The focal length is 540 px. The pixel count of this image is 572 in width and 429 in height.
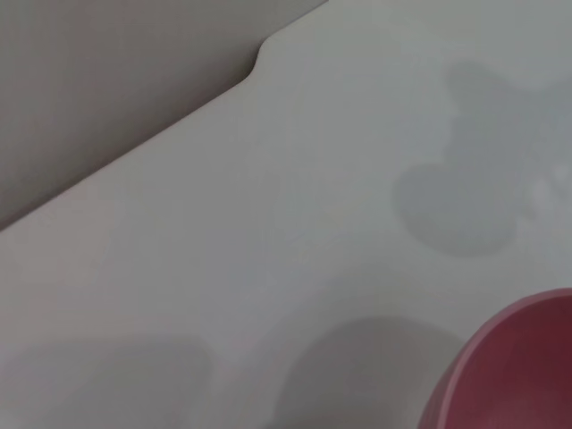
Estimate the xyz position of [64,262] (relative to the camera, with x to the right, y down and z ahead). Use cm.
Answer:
(-12.9, 2.7, 32.9)

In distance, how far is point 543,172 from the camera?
1.350 feet

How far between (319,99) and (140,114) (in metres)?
0.138

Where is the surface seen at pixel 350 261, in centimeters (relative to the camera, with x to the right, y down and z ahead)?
(4.5, 2.9, 34.9)

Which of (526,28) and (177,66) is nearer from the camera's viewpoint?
(177,66)

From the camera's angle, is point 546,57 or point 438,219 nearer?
point 438,219

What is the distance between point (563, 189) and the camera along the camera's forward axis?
404 millimetres

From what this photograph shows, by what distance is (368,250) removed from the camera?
1.163ft

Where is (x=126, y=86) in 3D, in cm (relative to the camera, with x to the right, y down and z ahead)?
(-10.5, -8.9, 37.4)

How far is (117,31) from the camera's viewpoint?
339 mm

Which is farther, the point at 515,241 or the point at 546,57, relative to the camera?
the point at 546,57

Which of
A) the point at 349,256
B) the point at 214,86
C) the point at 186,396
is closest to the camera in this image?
the point at 186,396

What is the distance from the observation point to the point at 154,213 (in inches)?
13.95

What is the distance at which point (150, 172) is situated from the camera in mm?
373

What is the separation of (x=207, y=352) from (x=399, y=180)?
18.4cm

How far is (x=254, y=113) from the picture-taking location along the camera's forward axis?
1.360 feet

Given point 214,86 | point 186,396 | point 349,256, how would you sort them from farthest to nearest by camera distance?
point 214,86 → point 349,256 → point 186,396

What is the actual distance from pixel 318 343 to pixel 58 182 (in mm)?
214

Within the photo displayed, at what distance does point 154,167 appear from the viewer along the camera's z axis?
376 mm

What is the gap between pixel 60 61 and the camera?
1.051ft

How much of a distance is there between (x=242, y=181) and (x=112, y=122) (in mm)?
103

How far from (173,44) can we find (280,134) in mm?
98
